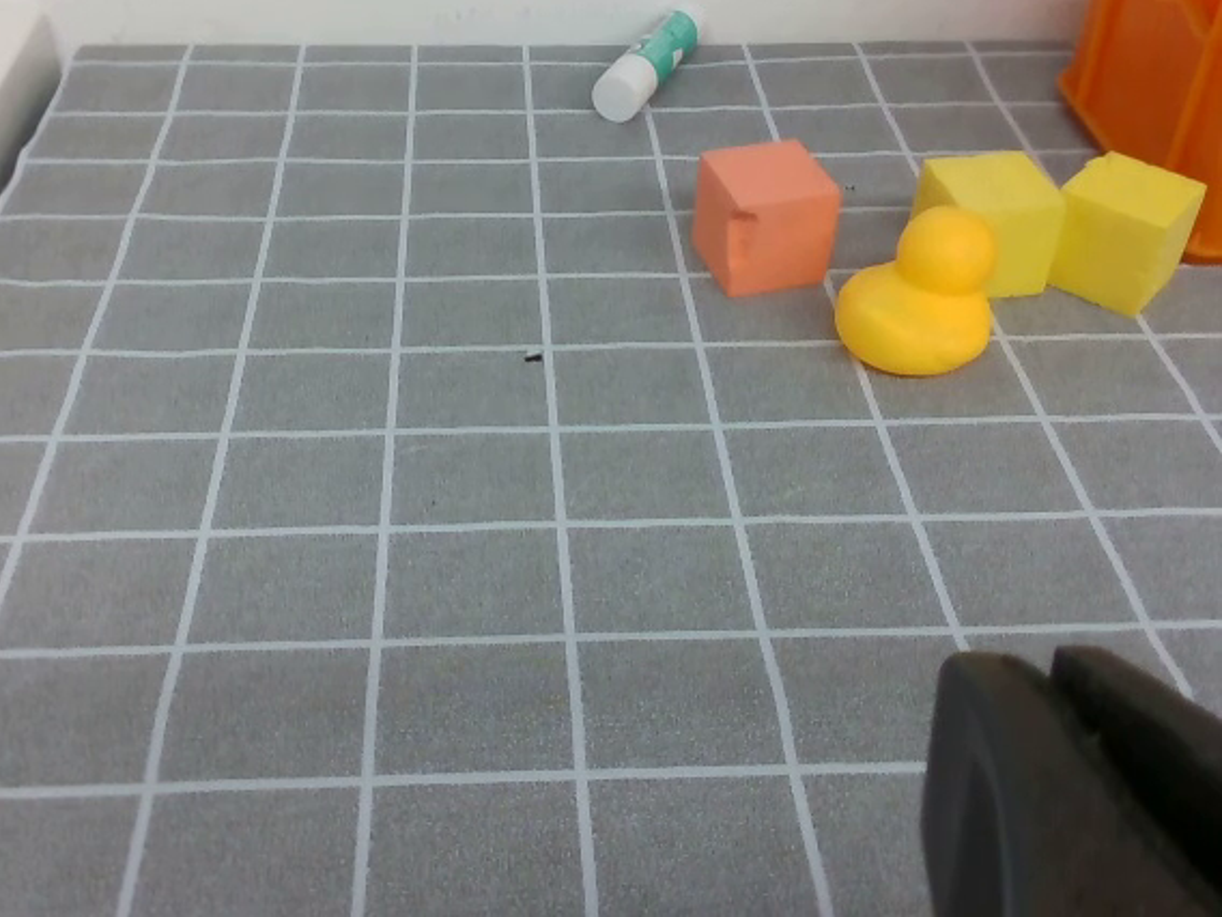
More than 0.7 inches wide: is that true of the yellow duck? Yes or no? Yes.
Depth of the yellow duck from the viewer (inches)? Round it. 16
